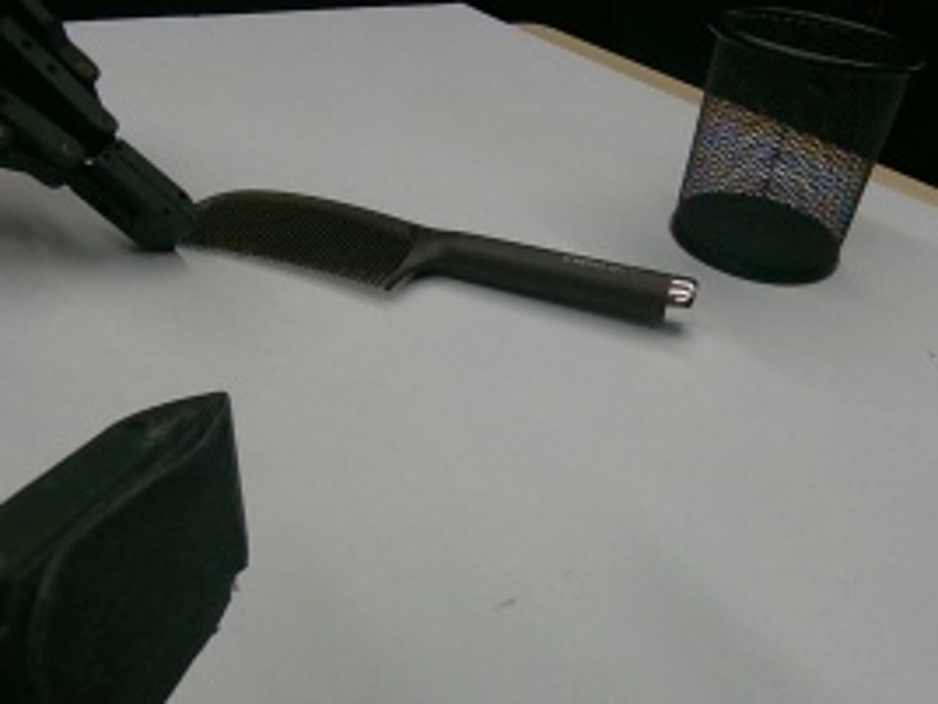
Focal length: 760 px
[INFO] the cup @ (806, 75) length estimate: 4.9 inches
[INFO] the cup @ (806, 75) width, estimated: 2.9 inches
[INFO] the cup @ (806, 75) to the dark brown plastic comb @ (327, 236) straight line: 7.9 inches
